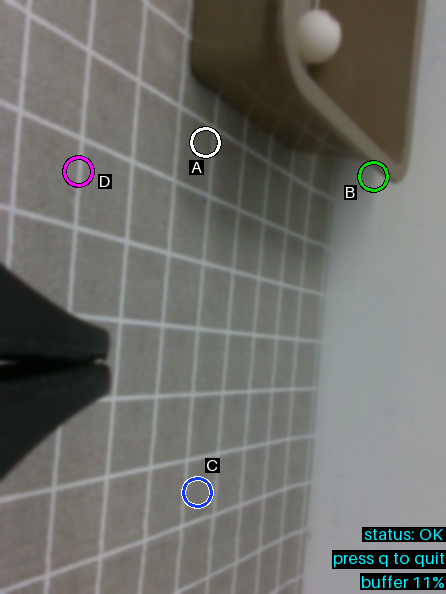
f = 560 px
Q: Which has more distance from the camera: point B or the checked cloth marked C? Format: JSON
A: {"result": "point B"}
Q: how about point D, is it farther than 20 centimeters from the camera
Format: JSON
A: {"result": true}
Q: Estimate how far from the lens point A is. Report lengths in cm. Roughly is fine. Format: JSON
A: {"result_cm": 42}
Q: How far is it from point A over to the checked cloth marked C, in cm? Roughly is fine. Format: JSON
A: {"result_cm": 26}
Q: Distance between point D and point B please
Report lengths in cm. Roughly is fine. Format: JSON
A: {"result_cm": 35}
